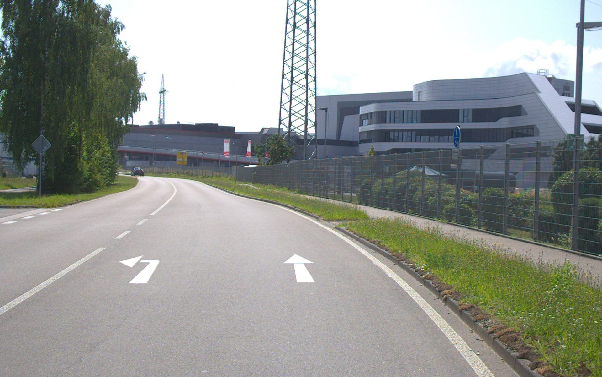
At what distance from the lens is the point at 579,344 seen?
8088mm

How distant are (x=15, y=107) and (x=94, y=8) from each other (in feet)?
23.2

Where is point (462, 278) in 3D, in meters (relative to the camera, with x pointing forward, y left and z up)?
(13.33, -2.03, -1.15)

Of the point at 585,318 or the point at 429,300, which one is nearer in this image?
the point at 585,318

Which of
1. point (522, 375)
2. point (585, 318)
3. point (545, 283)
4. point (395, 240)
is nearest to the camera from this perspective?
point (522, 375)

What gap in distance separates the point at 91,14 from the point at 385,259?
42610 millimetres

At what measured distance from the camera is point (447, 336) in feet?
32.2

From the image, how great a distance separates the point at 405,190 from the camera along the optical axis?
39.5 metres

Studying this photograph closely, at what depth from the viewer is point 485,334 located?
976cm

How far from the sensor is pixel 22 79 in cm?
5744

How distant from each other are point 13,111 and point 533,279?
154ft

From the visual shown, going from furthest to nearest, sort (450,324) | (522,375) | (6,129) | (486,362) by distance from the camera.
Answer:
(6,129)
(450,324)
(486,362)
(522,375)

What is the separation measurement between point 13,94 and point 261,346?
53624 millimetres

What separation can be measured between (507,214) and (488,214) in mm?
1822

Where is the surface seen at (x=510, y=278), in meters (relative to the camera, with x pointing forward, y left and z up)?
(13.35, -2.63, -1.16)

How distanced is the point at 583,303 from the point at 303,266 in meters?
6.59

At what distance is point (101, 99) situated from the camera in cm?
5853

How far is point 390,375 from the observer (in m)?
7.94

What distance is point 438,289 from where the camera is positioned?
1341 cm

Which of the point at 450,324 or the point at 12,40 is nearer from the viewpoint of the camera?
the point at 450,324

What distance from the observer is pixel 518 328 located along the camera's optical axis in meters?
9.17

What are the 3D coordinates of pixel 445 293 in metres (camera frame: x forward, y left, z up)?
(12.77, -1.74, -1.28)

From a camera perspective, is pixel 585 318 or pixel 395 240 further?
pixel 395 240
